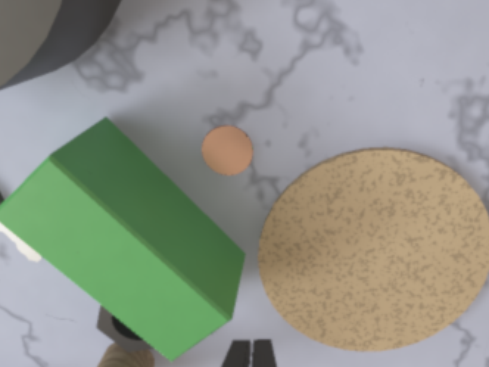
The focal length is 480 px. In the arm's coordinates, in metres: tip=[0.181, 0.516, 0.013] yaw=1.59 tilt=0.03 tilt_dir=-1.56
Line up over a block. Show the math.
Block: pixel (128, 239)
Where the gripper would land: (268, 221)
Error right in the image: about -0.043 m
Error up in the image: about 0.016 m (as if seen from straight overhead; perspective puts the point's pixel below the landing spot)
Image right, in the arm's axes = (cos(yaw), sin(yaw)) = (cos(1.59), sin(1.59)) = (-0.019, 1.000)
Image up, in the arm's axes = (-sin(yaw), cos(yaw)) = (-1.000, -0.019)
Move = error right * image right + error up * image up = -0.043 * (-0.019, 1.000) + 0.016 * (-1.000, -0.019) = (-0.015, -0.043) m
Target = tip + move = (0.181, 0.516) + (-0.015, -0.043) = (0.166, 0.473) m
Length of the move = sqrt((-0.015)^2 + (-0.043)^2) = 0.046 m
Already lined up (within 0.02 m)? 0.046 >= 0.02, so no
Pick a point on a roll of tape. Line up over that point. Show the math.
Roll of tape: pixel (19, 11)
Where the gripper would land: (268, 221)
Error right in the image: about -0.060 m
Error up in the image: about 0.084 m
Image right, in the arm's axes = (cos(yaw), sin(yaw)) = (cos(1.59), sin(1.59)) = (-0.019, 1.000)
Image up, in the arm's axes = (-sin(yaw), cos(yaw)) = (-1.000, -0.019)
Move = error right * image right + error up * image up = -0.060 * (-0.019, 1.000) + 0.084 * (-1.000, -0.019) = (-0.083, -0.062) m
Target = tip + move = (0.181, 0.516) + (-0.083, -0.062) = (0.098, 0.454) m
Length of the move = sqrt((-0.083)^2 + (-0.062)^2) = 0.104 m
Already lined up (within 0.02 m)? 0.104 >= 0.02, so no
